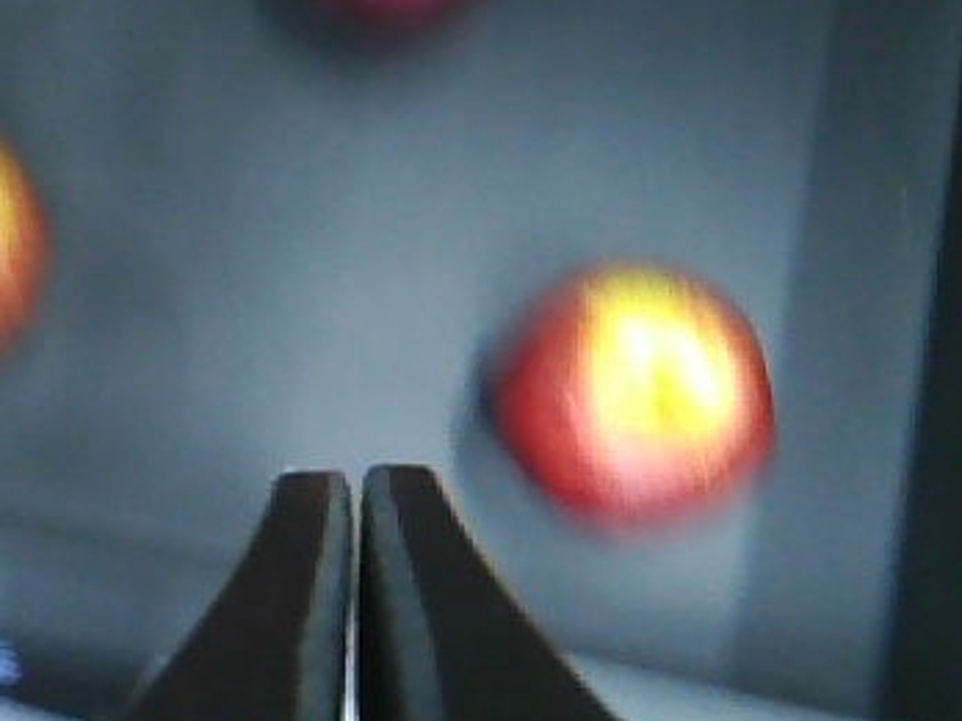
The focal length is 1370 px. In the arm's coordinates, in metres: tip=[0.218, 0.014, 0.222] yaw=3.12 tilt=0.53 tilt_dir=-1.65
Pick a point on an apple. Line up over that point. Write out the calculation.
Apple: pixel (634, 385)
Spot straight below the gripper: (297, 482)
Error right in the image ≈ 0.088 m
Error up in the image ≈ 0.029 m
Image right, in the arm's axes = (cos(yaw), sin(yaw)) = (cos(3.12), sin(3.12)) = (-1.000, 0.022)
Image up, in the arm's axes = (-sin(yaw), cos(yaw)) = (-0.022, -1.000)
Move = error right × image right + error up × image up = 0.088 × (-1.000, 0.022) + 0.029 × (-0.022, -1.000) = (-0.089, -0.027) m
New position = tip + move = (0.218, 0.014) + (-0.089, -0.027) = (0.129, -0.013) m
Length of the move = √((-0.089)² + (-0.027)²) = 0.093 m
Already lined up (within 0.02 m)? 0.093 ≥ 0.02, so no
